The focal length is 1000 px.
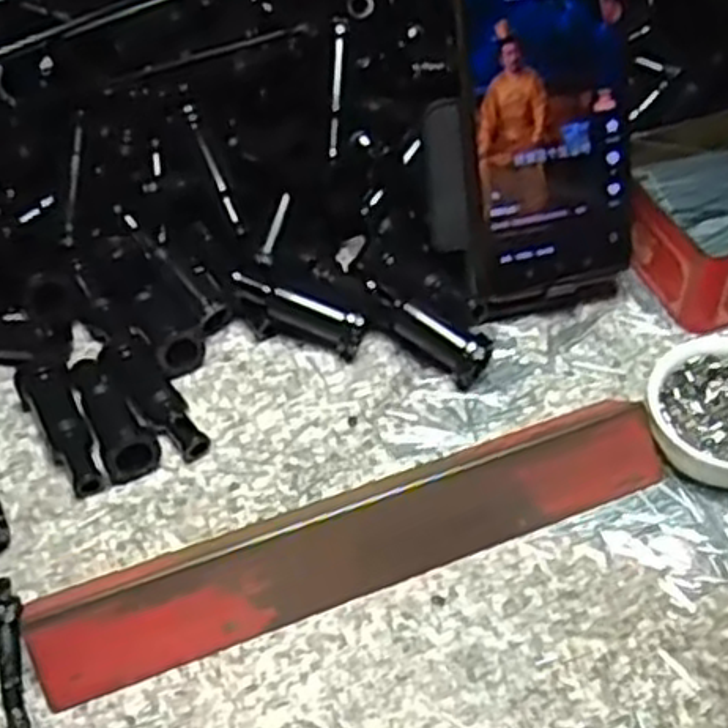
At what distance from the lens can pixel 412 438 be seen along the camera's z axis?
0.45 m

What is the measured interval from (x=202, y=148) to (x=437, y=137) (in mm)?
117

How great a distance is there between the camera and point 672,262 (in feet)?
1.58

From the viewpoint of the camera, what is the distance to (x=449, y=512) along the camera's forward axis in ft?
1.34

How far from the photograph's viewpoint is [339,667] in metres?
0.37

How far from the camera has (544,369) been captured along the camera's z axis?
1.556ft

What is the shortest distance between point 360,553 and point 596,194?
0.671 feet

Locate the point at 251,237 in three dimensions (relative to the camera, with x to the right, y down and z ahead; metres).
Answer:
(-0.053, -0.059, 0.490)

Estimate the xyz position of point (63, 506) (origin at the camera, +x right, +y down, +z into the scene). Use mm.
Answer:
(-126, 61, 431)

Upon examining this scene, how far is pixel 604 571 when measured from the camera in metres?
0.40

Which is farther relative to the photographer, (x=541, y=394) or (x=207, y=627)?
(x=541, y=394)

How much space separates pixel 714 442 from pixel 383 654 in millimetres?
171

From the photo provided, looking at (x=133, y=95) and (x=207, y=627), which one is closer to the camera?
(x=207, y=627)

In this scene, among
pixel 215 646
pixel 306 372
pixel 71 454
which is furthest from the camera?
pixel 306 372

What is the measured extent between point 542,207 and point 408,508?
0.522 feet

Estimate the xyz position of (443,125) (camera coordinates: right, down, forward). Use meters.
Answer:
(0.036, -0.105, 0.455)

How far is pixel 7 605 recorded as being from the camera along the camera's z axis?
0.39 m

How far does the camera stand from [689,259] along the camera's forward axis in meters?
0.46

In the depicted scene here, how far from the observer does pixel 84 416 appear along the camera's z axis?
0.45 metres

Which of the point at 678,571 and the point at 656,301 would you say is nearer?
the point at 678,571

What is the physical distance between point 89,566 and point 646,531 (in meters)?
0.23

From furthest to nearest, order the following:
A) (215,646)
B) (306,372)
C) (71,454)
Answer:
(306,372) > (71,454) > (215,646)

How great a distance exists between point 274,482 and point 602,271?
0.622ft
